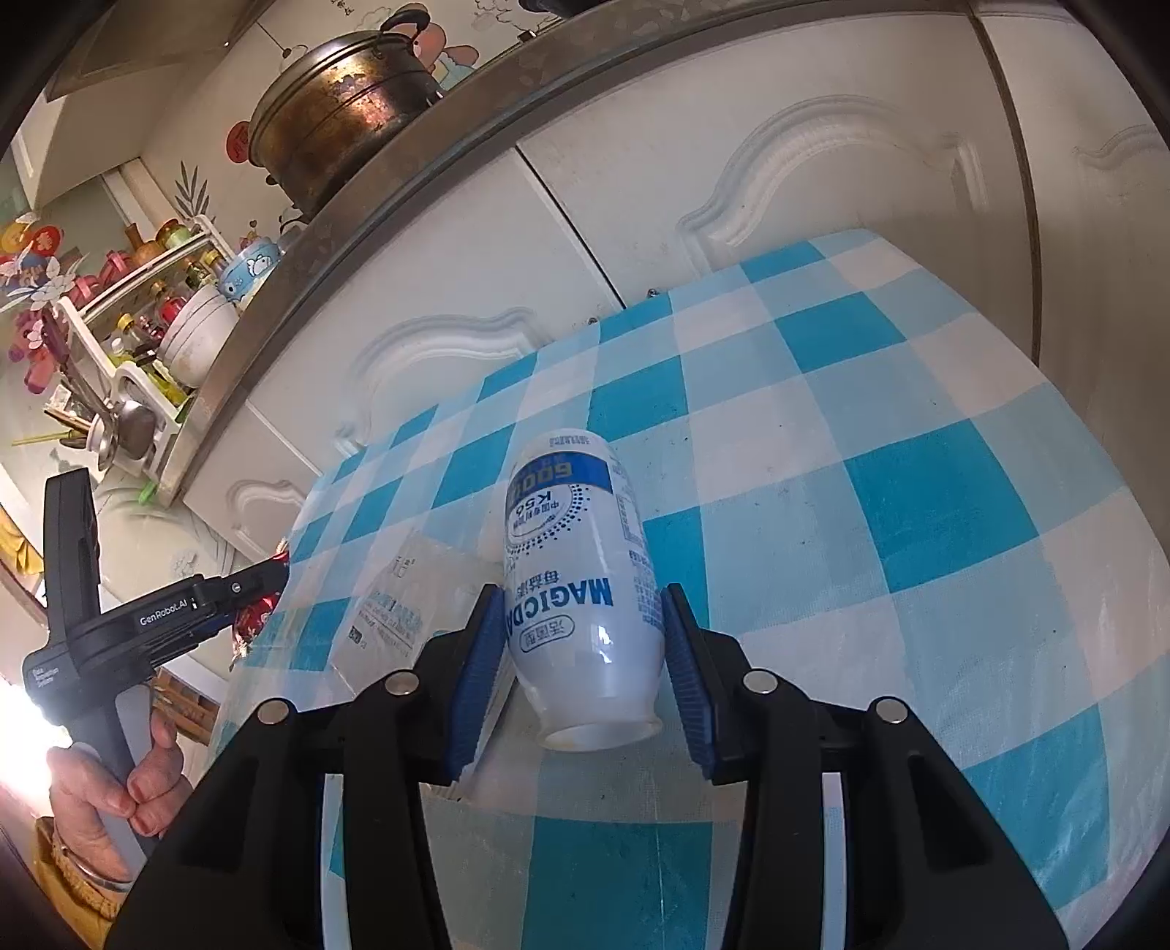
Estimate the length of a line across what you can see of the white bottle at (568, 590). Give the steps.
Physical span ≈ 3.7 cm
Edges: (506, 595), (655, 584)
Apparent span = √((655 - 506)² + (595 - 584)²) = 149 px
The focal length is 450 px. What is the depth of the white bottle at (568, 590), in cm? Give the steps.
Distance = focal length · physical span / apparent span = 450 · 3.7 / 149 = 11.2 cm
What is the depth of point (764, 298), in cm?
24.0
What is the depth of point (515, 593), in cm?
10.8
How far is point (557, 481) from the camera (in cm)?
12.4
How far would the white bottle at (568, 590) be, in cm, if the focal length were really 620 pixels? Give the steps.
Distance = focal length · physical span / apparent span = 620 · 3.7 / 149 = 15.4 cm
